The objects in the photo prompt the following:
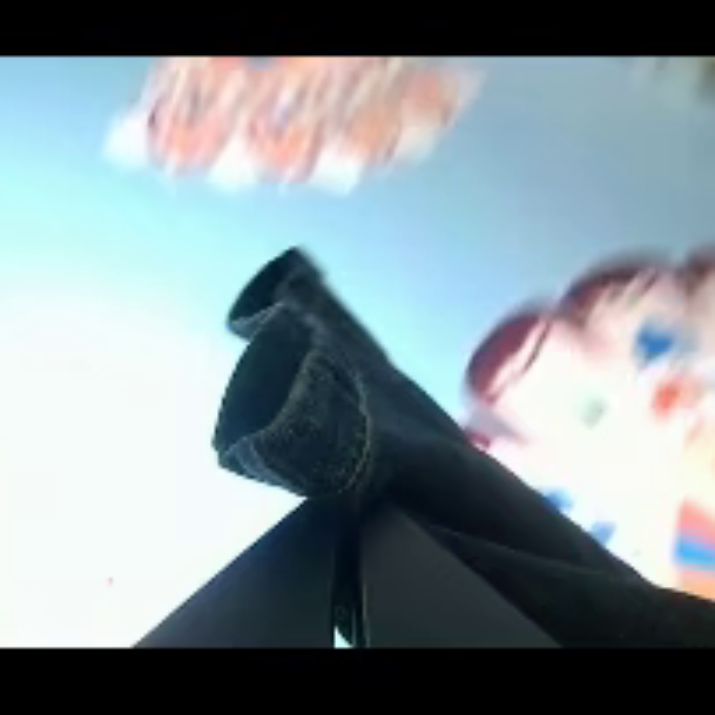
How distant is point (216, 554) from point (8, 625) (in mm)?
114

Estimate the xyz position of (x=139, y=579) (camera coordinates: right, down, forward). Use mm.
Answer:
(-119, 122, 457)

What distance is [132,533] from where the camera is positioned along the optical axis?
465 mm

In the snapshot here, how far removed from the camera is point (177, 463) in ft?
1.60

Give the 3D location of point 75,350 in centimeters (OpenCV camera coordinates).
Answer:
(-16.8, -0.4, 49.8)

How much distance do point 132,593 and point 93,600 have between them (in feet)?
0.07

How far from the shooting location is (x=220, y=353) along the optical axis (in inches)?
20.40

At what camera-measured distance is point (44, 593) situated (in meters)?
0.44

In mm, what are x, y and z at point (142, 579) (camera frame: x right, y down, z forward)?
(-117, 122, 457)

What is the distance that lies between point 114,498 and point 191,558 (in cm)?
5.5

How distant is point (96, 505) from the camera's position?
46.7cm

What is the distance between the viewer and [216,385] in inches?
20.07

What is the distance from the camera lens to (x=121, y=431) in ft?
1.60

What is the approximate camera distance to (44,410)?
0.48 meters

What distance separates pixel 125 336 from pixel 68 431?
0.07 metres

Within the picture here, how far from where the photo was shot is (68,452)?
47.5cm
